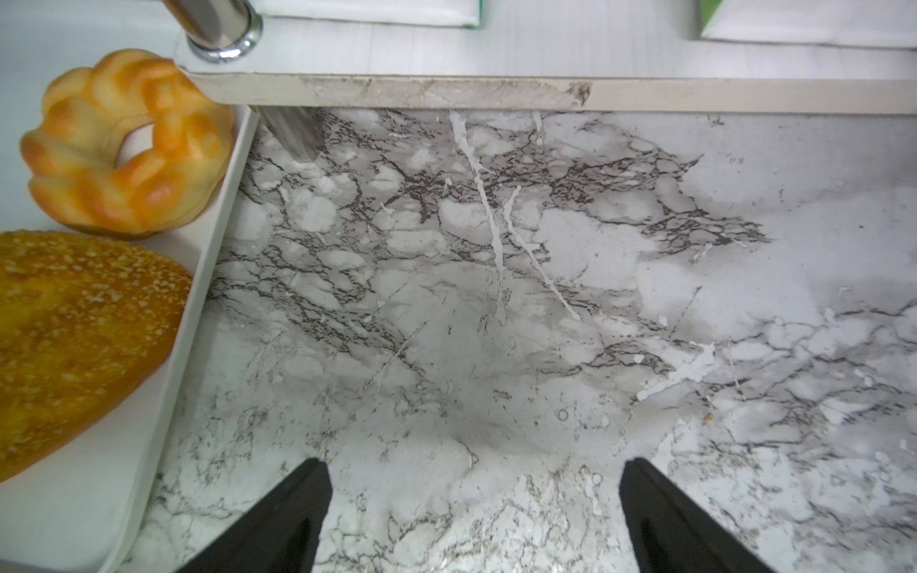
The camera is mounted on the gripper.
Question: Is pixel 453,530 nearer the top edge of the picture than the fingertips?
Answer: No.

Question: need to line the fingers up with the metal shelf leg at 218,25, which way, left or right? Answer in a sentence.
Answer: With the gripper as reference, the metal shelf leg at 218,25 sits to the left.

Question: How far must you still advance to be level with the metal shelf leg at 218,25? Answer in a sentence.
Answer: Depth-wise, along the approach, the metal shelf leg at 218,25 lies in front of the fingers by 0.088 m.

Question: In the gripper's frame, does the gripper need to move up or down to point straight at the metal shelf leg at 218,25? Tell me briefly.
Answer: Move up.

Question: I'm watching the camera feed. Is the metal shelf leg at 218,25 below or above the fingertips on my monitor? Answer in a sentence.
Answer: In the picture, the metal shelf leg at 218,25 is above the fingertips.

